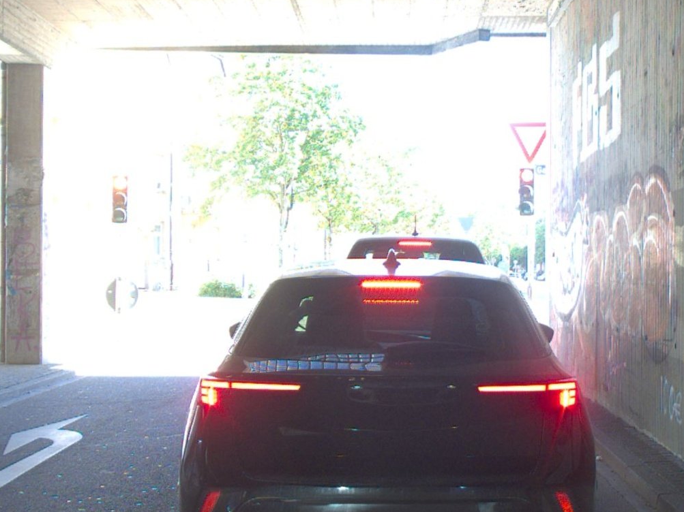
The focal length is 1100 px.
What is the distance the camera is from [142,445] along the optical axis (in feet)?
30.8

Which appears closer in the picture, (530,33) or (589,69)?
(589,69)

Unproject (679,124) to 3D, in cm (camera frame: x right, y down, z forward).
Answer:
(265, -99, 848)

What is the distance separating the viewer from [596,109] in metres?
12.0

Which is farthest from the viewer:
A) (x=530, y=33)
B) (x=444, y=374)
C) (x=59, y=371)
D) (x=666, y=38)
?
(x=530, y=33)

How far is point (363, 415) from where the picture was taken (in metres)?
4.28

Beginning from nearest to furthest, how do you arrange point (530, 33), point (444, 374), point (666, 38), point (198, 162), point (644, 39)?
point (444, 374), point (666, 38), point (644, 39), point (530, 33), point (198, 162)

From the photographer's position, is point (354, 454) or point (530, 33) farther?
point (530, 33)

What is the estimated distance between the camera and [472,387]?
170 inches

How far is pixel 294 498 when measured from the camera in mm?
4376

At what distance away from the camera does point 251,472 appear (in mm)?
4293

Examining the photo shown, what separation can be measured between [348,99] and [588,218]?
43.3m

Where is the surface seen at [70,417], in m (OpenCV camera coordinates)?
(-2.66, 1.52, 11.14)

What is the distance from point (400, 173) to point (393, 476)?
73.0 metres

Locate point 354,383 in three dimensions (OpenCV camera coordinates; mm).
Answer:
(49, 468, 4235)

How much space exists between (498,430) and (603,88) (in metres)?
7.85

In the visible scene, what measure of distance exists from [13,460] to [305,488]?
5.22 meters

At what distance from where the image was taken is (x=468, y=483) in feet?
13.7

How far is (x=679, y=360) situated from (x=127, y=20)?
9.99 metres

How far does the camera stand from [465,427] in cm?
425

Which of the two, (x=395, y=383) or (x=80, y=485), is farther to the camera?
(x=80, y=485)

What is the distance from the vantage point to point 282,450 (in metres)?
4.34

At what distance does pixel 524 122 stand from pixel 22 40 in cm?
879
